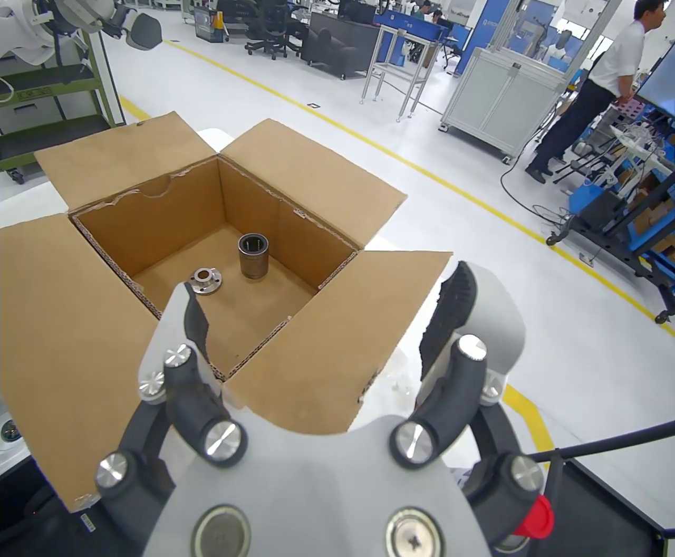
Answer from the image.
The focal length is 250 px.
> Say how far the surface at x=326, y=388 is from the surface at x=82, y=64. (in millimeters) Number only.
2050
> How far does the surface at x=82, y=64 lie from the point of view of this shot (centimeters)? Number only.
122.4
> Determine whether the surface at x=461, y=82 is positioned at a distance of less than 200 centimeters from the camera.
no
